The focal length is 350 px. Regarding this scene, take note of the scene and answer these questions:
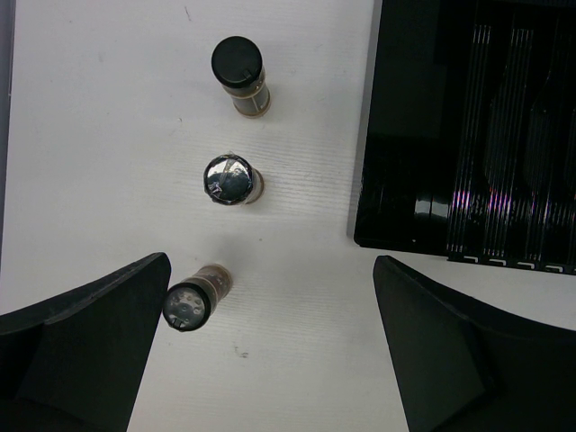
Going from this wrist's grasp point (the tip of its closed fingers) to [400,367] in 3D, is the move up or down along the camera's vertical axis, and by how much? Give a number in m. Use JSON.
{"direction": "down", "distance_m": 0.032}

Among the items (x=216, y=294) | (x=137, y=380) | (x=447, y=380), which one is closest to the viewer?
(x=447, y=380)

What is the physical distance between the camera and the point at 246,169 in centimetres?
28.0

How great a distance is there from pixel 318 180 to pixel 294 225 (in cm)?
5.5

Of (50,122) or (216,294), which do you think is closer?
(216,294)

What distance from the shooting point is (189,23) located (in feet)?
1.25

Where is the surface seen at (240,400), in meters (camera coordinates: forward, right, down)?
(0.395, -0.050, 0.201)

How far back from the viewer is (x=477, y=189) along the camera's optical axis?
36.3cm

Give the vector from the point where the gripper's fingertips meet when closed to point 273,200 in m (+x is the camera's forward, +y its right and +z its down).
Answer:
(0.236, -0.007, -0.040)

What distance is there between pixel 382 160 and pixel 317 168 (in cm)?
7.4

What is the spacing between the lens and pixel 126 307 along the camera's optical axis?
10.9cm

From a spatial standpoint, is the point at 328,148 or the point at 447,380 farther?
the point at 328,148

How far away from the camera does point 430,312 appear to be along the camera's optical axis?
94 mm

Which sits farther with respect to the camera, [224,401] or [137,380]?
[224,401]

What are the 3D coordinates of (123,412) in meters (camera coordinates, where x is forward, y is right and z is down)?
(0.109, -0.050, 0.060)

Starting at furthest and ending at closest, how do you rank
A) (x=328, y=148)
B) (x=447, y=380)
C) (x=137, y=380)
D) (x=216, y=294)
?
(x=328, y=148)
(x=216, y=294)
(x=137, y=380)
(x=447, y=380)

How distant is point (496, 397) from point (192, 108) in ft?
1.25

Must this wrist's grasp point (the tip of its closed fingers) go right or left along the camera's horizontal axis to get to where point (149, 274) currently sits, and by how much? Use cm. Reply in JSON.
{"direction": "left", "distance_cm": 4.4}

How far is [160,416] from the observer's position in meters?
0.40

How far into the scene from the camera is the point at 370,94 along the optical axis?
38.0 centimetres

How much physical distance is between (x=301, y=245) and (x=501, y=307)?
23.0 centimetres

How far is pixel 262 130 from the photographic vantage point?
383 millimetres

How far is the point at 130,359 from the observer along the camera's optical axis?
113 millimetres

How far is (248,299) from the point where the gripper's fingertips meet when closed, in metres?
0.25

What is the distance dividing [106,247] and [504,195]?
434 mm

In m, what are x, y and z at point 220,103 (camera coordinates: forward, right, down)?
(0.383, -0.070, -0.128)

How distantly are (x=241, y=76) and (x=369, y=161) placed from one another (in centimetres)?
14.1
